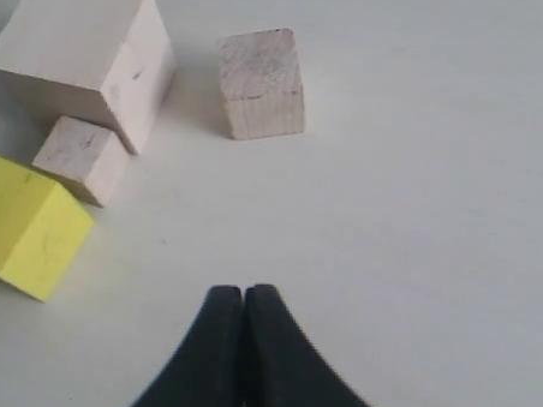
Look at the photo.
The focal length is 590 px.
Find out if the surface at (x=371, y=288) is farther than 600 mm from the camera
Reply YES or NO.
NO
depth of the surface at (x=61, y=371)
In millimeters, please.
Estimated at 348 mm.
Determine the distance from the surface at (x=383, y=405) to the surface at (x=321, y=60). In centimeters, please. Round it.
About 23 cm.
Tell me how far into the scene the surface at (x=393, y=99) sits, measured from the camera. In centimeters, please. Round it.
40 cm, roughly.
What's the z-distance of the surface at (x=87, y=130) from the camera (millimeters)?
366 mm or so.
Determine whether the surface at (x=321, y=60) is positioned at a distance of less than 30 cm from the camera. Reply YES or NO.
NO
